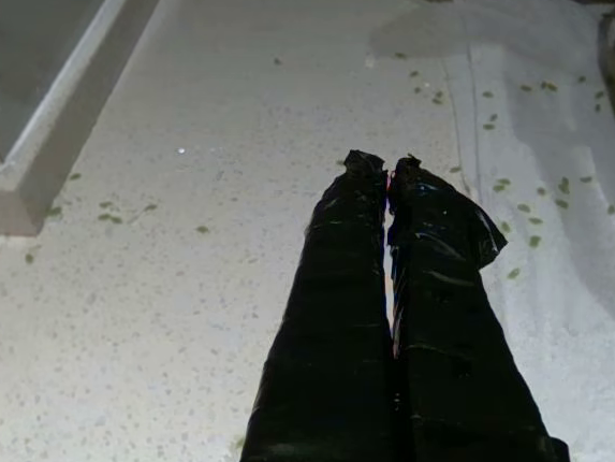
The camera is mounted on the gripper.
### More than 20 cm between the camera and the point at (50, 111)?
Yep

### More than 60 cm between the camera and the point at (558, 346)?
Nope

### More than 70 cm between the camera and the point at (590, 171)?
Nope

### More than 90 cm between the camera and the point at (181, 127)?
Nope

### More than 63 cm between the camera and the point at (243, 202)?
Nope

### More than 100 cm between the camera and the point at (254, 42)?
Nope

